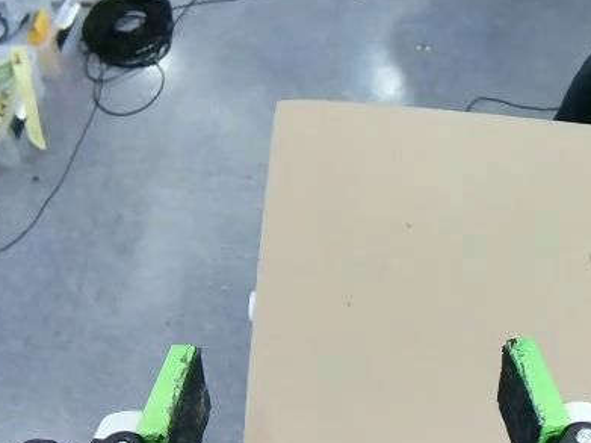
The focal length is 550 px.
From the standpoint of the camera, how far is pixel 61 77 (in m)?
1.78

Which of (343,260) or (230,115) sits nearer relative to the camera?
(343,260)

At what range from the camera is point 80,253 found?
146.2 cm

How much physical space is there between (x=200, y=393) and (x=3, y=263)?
5.134ft

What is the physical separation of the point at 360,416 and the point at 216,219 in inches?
44.33

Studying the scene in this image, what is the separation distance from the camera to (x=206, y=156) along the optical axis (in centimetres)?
160.2

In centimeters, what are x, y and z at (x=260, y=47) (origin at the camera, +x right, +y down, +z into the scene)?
(-12.7, -58.9, 180.7)

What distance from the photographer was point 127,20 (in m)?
1.89

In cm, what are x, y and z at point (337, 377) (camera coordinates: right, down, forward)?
(3.3, 12.7, 43.6)

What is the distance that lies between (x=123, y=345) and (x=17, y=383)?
0.32m

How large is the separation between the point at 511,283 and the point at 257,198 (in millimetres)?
1106

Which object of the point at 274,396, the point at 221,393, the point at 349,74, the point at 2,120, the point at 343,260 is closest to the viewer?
the point at 274,396

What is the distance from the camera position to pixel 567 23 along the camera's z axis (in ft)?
6.18

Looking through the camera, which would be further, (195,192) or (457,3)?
(457,3)

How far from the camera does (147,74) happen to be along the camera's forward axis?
176.4cm

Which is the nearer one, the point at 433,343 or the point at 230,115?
the point at 433,343

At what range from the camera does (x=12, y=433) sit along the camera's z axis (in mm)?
1221

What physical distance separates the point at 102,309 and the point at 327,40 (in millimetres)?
1143

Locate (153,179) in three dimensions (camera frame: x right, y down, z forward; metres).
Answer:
(-0.418, -0.120, 1.570)

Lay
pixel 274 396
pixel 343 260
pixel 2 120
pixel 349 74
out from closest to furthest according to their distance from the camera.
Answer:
pixel 274 396 → pixel 343 260 → pixel 2 120 → pixel 349 74

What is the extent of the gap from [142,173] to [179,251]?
290 millimetres

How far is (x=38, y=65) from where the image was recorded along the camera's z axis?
1.68 meters

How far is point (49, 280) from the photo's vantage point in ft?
4.68
